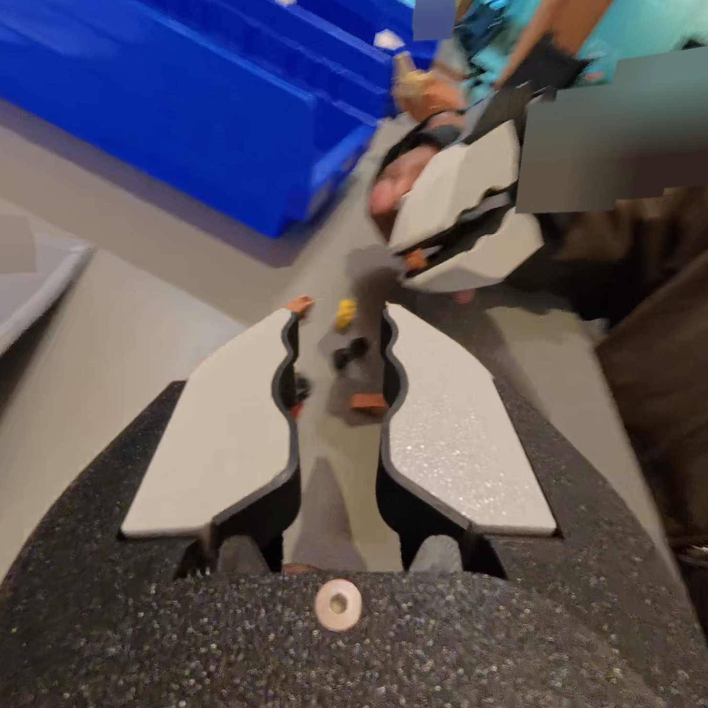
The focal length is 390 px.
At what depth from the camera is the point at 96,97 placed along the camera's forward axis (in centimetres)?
24.2

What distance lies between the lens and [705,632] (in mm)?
221

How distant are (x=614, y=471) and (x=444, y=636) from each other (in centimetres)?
27.8

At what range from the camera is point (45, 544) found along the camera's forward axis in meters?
0.060

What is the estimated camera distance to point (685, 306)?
297 millimetres

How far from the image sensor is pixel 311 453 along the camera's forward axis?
19.2cm

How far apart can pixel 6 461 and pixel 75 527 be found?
4.57 inches

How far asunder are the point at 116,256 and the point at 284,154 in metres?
0.117

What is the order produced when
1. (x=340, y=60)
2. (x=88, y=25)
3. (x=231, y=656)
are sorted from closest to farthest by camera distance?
(x=231, y=656), (x=88, y=25), (x=340, y=60)

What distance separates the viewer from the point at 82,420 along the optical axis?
0.160 meters

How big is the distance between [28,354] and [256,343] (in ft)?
0.434

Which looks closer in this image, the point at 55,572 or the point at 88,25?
the point at 55,572

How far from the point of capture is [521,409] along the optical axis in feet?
0.286

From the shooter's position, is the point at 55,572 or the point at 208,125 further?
the point at 208,125

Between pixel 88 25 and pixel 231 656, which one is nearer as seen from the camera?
pixel 231 656

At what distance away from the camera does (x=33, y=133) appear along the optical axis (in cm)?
25.6

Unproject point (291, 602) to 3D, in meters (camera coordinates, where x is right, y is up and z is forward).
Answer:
(-0.008, -0.032, 0.051)

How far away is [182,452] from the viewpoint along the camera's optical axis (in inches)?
2.95

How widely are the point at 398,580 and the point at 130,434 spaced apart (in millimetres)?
59

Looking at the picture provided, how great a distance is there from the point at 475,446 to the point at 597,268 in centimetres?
36.2

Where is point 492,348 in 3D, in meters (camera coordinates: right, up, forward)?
(0.107, 0.005, 0.306)

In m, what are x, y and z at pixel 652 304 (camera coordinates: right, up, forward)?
(0.239, 0.041, 0.319)

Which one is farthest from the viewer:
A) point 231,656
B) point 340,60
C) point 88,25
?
point 340,60
